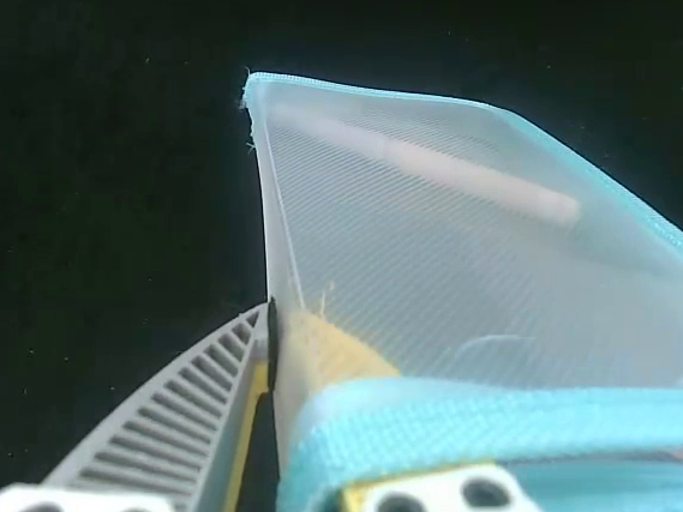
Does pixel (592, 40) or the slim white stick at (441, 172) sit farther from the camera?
pixel (592, 40)
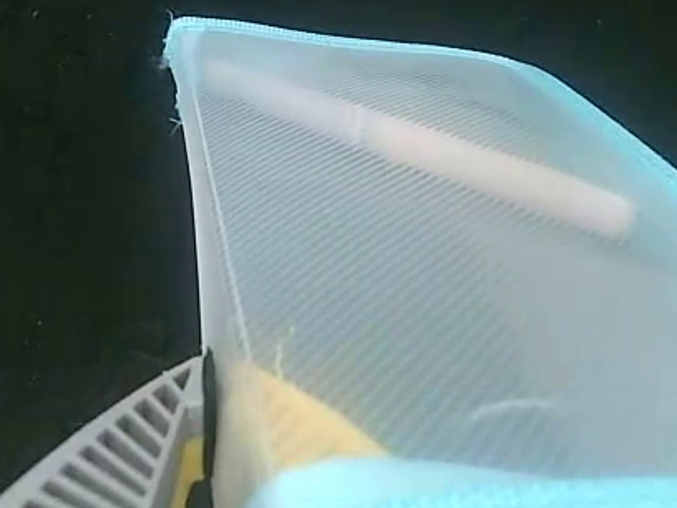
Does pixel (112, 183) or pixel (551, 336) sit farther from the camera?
pixel (112, 183)
